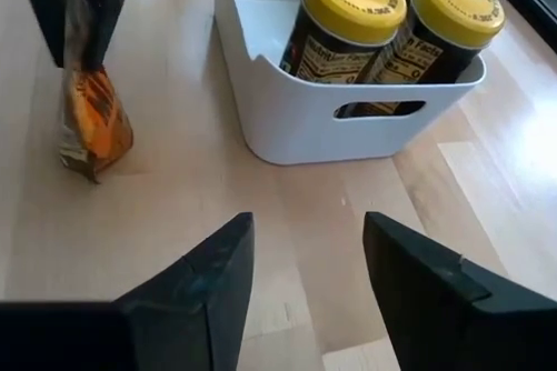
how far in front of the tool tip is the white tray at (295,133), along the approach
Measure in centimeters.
10.3 centimeters

